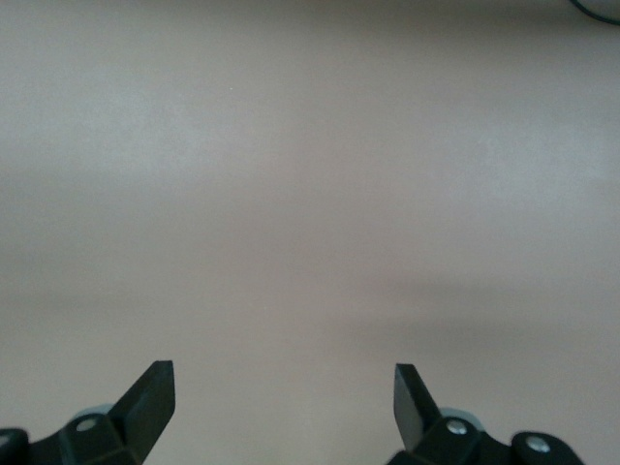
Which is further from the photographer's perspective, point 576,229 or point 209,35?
point 576,229

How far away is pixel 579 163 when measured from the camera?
58.9 centimetres

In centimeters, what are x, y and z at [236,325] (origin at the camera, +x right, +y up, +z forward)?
(-12.3, -15.0, 61.2)

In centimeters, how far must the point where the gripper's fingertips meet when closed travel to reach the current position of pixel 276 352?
47.7

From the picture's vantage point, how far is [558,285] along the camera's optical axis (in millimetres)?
613

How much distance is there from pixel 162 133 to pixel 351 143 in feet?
0.953

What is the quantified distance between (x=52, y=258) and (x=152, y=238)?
0.164 metres

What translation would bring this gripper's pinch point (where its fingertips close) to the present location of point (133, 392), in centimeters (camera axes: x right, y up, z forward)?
(-4.9, 0.7, -4.0)

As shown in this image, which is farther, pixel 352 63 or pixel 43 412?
pixel 43 412

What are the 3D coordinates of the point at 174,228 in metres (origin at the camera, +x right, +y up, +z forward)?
(-0.217, 0.009, 0.591)

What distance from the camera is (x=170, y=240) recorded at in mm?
593

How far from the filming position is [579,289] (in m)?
0.614

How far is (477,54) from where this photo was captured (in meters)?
0.566

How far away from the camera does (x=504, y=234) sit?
0.601 meters

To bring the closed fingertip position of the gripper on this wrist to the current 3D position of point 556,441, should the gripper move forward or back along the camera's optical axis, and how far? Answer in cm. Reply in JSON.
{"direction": "back", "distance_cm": 6.8}

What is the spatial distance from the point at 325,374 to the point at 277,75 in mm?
484

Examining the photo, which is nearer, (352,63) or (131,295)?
(352,63)

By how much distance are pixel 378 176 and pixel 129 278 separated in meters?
0.428

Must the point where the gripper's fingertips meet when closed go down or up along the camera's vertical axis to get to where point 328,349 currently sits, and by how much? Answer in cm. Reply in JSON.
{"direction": "down", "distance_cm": 13.1}

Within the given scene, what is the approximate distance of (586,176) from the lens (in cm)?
59.2

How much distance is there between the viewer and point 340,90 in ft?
1.867

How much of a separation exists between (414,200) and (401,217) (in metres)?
0.034

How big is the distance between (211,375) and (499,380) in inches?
19.10

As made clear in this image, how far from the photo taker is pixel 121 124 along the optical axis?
570 mm

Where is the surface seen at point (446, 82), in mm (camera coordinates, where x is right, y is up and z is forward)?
(204, 231, 570)
